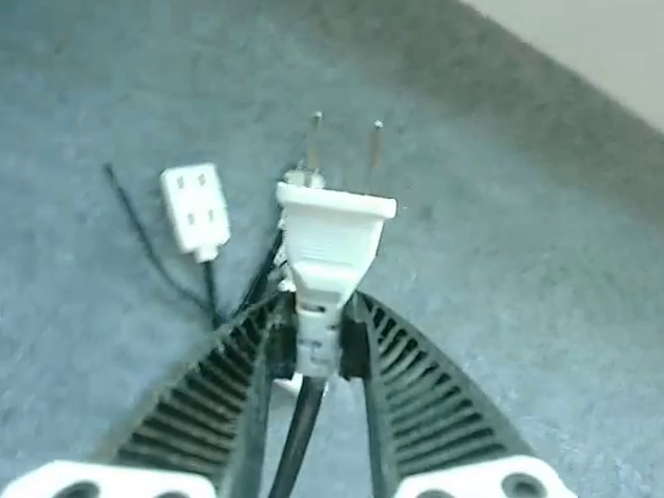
Is it untrue that the white two-prong plug is not left of the white outlet socket? Answer: no
Pulling a string tight with the white two-prong plug as the anchor and the white outlet socket as the far end, which way does it stretch in the image, left or right? Answer: left
Suppose someone stood far beyond both objects, looking straight back toward the camera. Which would be nearer to them, the white outlet socket or the white two-prong plug? Answer: the white outlet socket
